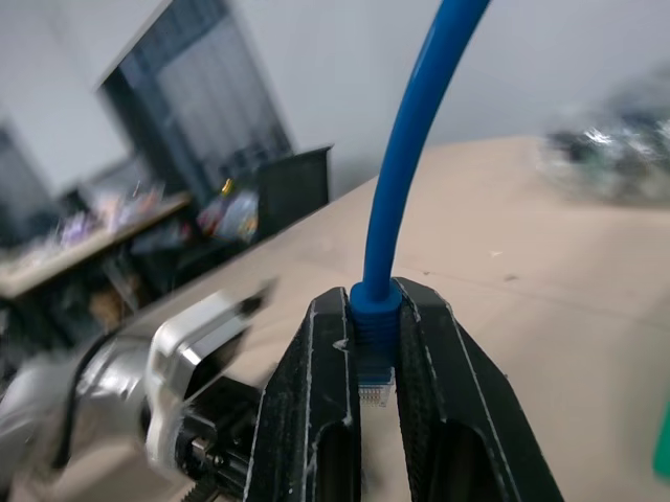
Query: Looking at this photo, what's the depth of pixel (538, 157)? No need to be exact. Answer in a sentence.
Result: Its depth is about 40cm.
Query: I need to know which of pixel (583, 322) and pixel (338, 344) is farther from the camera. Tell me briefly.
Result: Pixel (583, 322), I'd say.
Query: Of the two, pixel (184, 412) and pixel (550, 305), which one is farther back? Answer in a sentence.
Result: Pixel (550, 305) is the more distant one.
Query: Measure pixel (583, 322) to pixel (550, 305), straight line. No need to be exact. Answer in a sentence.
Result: My estimate is 3cm.
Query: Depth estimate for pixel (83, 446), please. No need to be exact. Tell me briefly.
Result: Somewhere near 26cm.
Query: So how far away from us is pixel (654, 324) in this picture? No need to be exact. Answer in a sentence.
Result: It's roughly 24cm from the lens.
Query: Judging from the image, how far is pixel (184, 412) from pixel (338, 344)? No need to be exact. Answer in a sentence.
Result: It's about 18cm.
